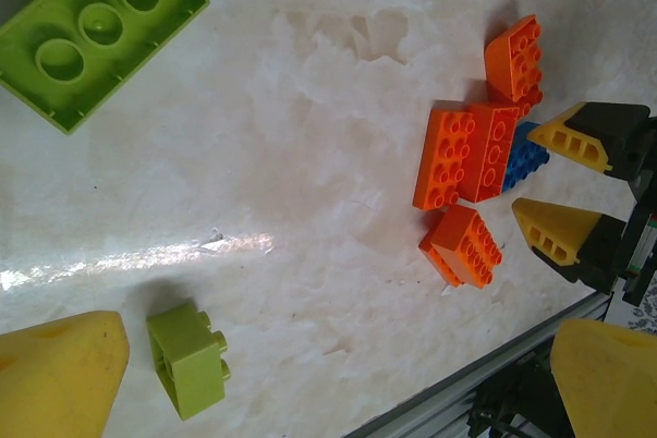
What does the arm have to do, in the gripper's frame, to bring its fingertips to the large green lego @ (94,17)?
left: 3.0 inches; up: 2.3 inches; forward: 2.7 inches
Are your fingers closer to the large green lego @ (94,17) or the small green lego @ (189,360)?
small green lego
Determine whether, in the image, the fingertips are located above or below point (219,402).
above
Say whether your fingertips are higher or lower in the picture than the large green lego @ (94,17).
lower
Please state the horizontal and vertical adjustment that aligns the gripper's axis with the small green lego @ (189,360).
left: 2.3 inches; down: 2.5 inches
